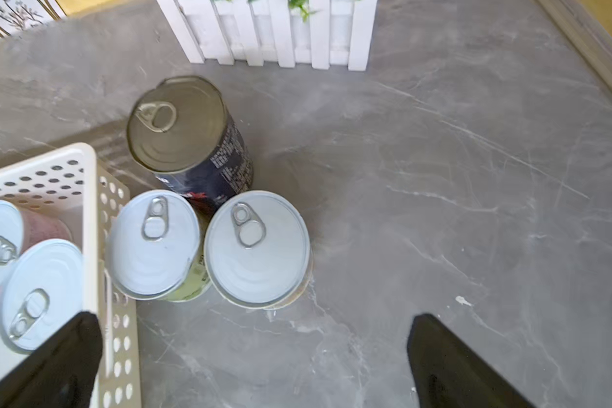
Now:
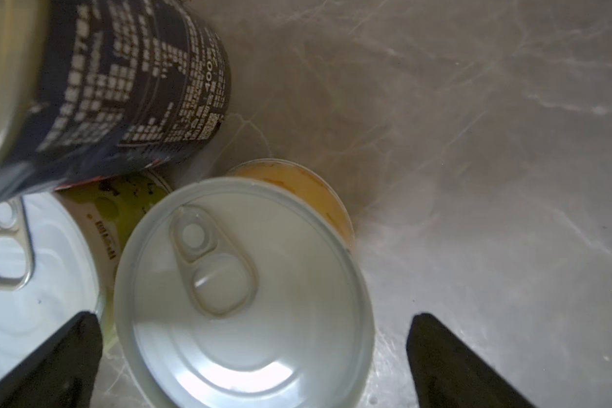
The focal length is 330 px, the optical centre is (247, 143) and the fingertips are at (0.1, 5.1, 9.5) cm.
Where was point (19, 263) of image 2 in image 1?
[160, 230]
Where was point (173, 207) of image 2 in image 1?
[234, 203]
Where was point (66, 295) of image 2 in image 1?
[180, 247]
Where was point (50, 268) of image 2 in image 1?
[174, 232]
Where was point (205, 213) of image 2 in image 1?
[247, 206]
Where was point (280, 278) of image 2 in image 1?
[274, 231]
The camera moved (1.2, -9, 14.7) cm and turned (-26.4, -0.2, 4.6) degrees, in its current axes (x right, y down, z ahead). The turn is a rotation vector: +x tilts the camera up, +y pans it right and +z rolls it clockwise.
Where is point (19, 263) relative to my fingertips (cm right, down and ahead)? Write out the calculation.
Same point in image 1: (160, 230)
Lens distortion: small
Corrected for the turn = (160, 230) rotated by (26.4, 0.2, -4.6) degrees = (164, 82)
Disparity in y = 82 − 263 = -181 px
Pixels from centre = 82 − 143 = -61 px
Depth = (focal length × move down − pixels from centre × move ahead) ÷ disparity = (330 × (-9) − (-61) × 14.7) ÷ (-181) = (-2970 − (-896.7)) ÷ (-181) = -2073.3 ÷ (-181) = 11.5 cm
Right of the camera ≈ -8.0 cm
Down from the camera ≈ 3.9 cm
Offset = (right, down, depth) − fingertips = (-8.0, 3.9, 11.5) − (0.1, 5.1, 9.5) = (-8.1, -1.2, 2.0) cm
Between the fingers? no
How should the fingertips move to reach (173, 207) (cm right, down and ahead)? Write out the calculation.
Same point in image 1: (234, 203)
Lens distortion: small
Corrected for the turn = (234, 203) rotated by (26.4, 0.2, -4.6) degrees = (234, 49)
Disparity in y = 49 − 207 = -158 px
Pixels from centre = 49 − 143 = -94 px
Depth = (focal length × move down − pixels from centre × move ahead) ÷ disparity = (330 × (-9) − (-94) × 14.7) ÷ (-158) = (-2970 − (-1381.8)) ÷ (-158) = -1588.2 ÷ (-158) = 10.1 cm
Right of the camera ≈ -2.3 cm
Down from the camera ≈ 1.8 cm
Offset = (right, down, depth) − fingertips = (-2.3, 1.8, 10.1) − (0.1, 5.1, 9.5) = (-2.4, -3.3, 0.6) cm
Between the fingers? no
